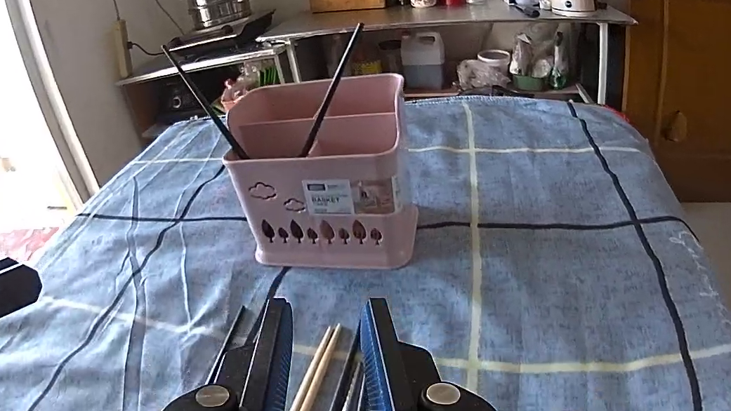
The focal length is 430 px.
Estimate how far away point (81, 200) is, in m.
1.544
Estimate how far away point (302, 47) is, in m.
1.442
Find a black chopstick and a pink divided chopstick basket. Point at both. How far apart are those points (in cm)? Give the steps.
Black chopstick: at (312, 134), depth ≈ 33.3 cm
Pink divided chopstick basket: at (335, 206), depth ≈ 35.1 cm
Gap across the image ≈ 5.9 cm
Depth gap = 35.1 - 33.3 = 1.8 cm
Straight-line distance = √(gap across the image² + depth gap²) = √(5.9² + 1.8²) = 6.2 cm
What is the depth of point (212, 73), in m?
1.619
